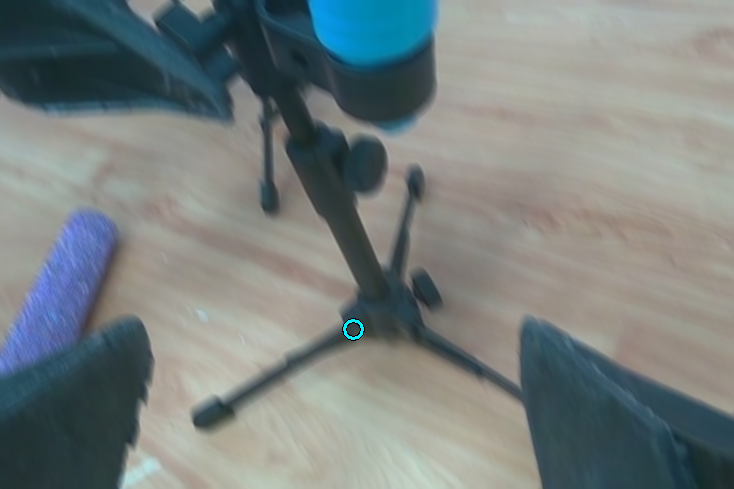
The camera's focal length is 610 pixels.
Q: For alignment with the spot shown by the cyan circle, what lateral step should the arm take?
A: 0.6 cm to the right, more or less.
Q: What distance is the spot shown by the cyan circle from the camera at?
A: The depth is 32.9 cm.
